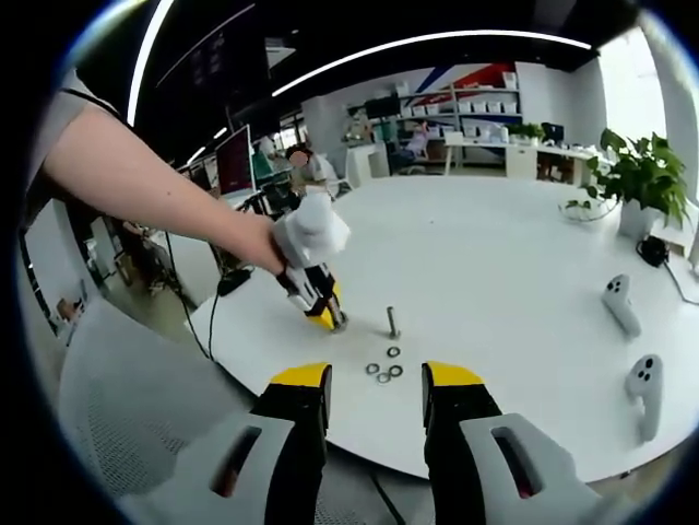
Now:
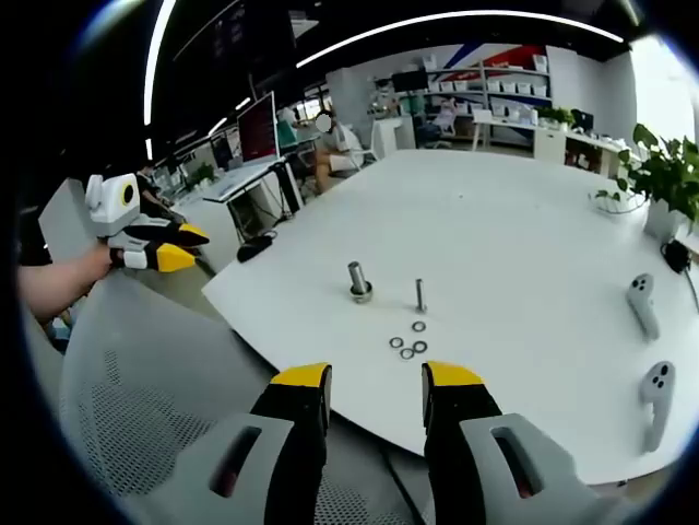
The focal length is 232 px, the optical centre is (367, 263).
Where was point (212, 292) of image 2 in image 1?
[195, 325]
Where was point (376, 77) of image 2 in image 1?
[350, 104]
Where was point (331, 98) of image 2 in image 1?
[306, 127]
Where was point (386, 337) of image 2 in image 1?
[362, 364]
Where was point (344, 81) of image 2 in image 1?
[319, 110]
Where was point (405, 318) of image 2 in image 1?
[380, 345]
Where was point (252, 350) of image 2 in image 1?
[237, 382]
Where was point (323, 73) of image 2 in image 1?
[299, 102]
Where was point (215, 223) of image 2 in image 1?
[196, 256]
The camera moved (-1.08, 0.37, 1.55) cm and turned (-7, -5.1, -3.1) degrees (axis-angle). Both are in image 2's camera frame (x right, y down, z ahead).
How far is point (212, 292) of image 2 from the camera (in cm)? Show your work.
Match in image 1: (195, 325)
Lens distortion: too large to triangulate
Estimated depth ≈ 48.7 cm
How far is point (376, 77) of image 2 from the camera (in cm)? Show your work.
Match in image 1: (350, 104)
Lens distortion: too large to triangulate
Estimated depth ≈ 445.5 cm
